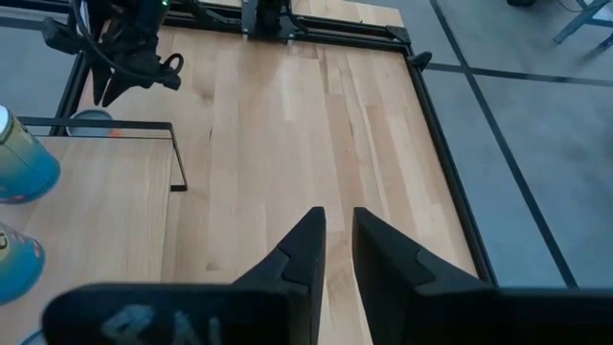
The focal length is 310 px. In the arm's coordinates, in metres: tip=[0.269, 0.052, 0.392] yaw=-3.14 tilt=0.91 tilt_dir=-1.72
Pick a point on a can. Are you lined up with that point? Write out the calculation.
Can: pixel (29, 164)
Where the gripper would land if lowered vertically: (260, 323)
Error right in the picture ≈ -0.248 m
Error up in the picture ≈ 0.117 m
Picture right, in the arm's axes = (cos(yaw), sin(yaw)) = (cos(-3.14), sin(-3.14)) = (-1.000, -0.002)
Picture up, in the arm's axes = (-sin(yaw), cos(yaw)) = (0.002, -1.000)
Move = error right × picture right + error up × picture up = -0.248 × (-1.000, -0.002) + 0.117 × (0.002, -1.000) = (0.248, -0.117) m
New position = tip + move = (0.269, 0.052) + (0.248, -0.117) = (0.517, -0.065) m
Distance to move = √(0.248² + (-0.117)²) = 0.274 m
Lined up (within 0.02 m)? 0.274 ≥ 0.02, so no
